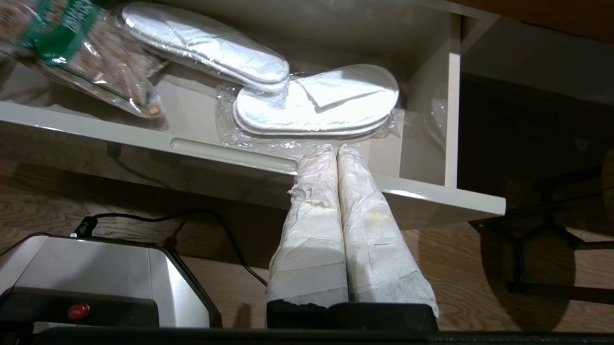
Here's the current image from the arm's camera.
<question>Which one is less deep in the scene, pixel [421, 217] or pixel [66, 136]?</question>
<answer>Pixel [66, 136].</answer>
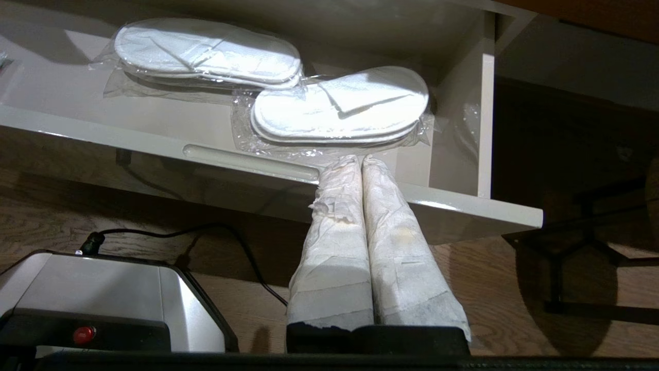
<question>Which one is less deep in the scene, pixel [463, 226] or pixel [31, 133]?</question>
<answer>Pixel [31, 133].</answer>
